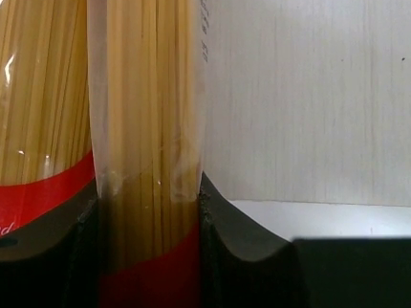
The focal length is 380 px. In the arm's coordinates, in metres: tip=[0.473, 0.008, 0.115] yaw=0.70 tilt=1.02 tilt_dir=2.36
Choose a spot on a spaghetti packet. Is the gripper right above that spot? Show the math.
Spaghetti packet: at (144, 85)
Where the gripper would land: (153, 169)
Gap right in the image ≈ 0.006 m, ignoring height (the point only appears left of the landing spot because of the viewpoint)
Gap up in the image ≈ 0.023 m
Image right, in the arm's axes = (cos(yaw), sin(yaw)) = (cos(0.70), sin(0.70)) = (0.765, 0.644)
Image up, in the arm's axes = (-sin(yaw), cos(yaw)) = (-0.644, 0.765)
Move = gap right * image right + gap up * image up = 0.006 * (0.765, 0.644) + 0.023 * (-0.644, 0.765) = (-0.010, 0.021) m
Target = tip + move = (0.473, 0.008) + (-0.010, 0.021) = (0.463, 0.029) m
Distance to move = sqrt((-0.010)^2 + 0.021^2) = 0.023 m
Lined up (within 0.02 m)? 0.023 >= 0.02, so no
